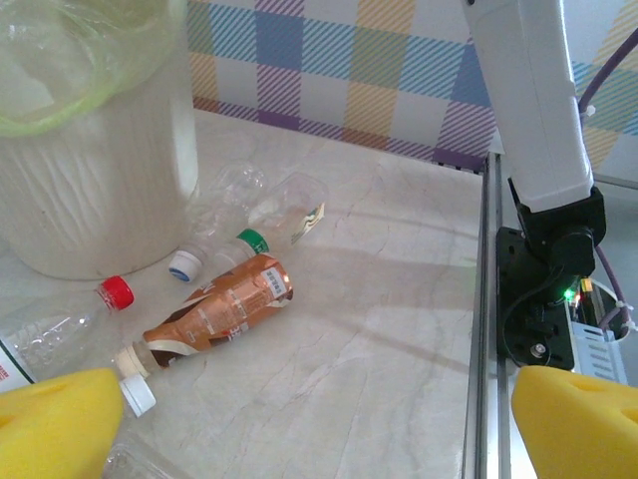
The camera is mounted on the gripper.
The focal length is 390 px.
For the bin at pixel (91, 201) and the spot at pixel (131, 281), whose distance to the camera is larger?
It would be the spot at pixel (131, 281).
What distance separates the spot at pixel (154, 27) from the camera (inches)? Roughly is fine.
The depth is 12 in.
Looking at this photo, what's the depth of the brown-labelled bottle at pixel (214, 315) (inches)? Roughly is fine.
Looks like 14 in.
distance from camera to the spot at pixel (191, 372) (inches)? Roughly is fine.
The camera is 14 in from the spot at pixel (191, 372).
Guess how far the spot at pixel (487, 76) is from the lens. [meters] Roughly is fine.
Depth: 0.28 m.
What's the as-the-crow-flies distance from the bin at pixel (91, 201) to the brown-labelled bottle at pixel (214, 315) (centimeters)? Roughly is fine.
roughly 15 cm
